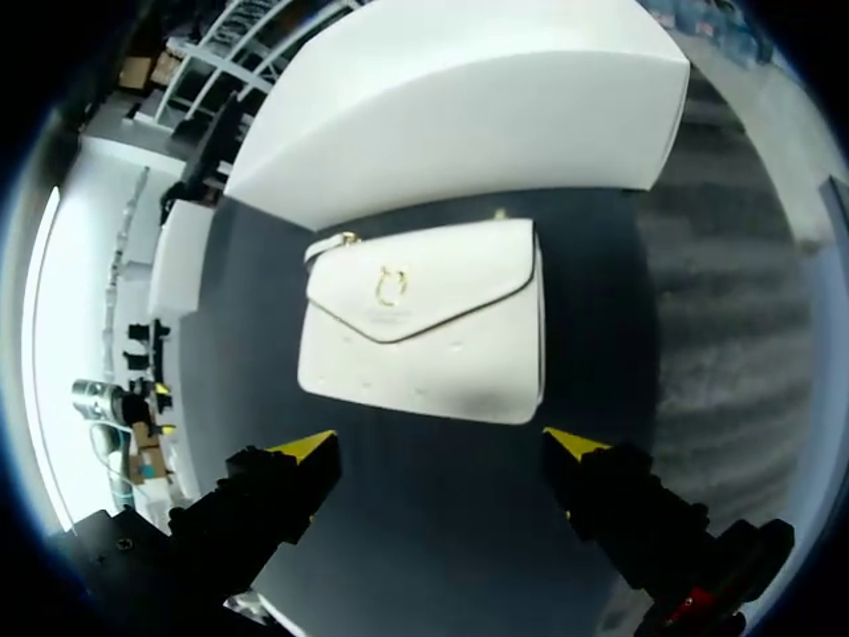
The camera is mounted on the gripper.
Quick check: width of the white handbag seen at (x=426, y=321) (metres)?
0.126
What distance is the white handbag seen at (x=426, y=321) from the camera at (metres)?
0.177
